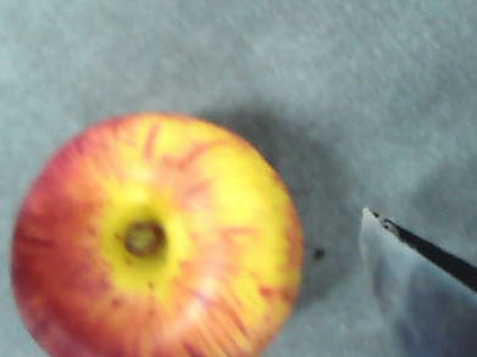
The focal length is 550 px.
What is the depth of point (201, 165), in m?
0.121
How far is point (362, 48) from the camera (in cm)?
17.7
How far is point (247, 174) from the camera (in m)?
0.122
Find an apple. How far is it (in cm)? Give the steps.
Location: (157, 235)
Opposite edges: (13, 286), (296, 217)
Size in the image = √((296 - 13)² + (286 - 217)²) = 291 px
True size ≈ 6.6 cm
Depth = focal length × true size / size in the image = 550 × 6.6 / 291 = 12.5 cm
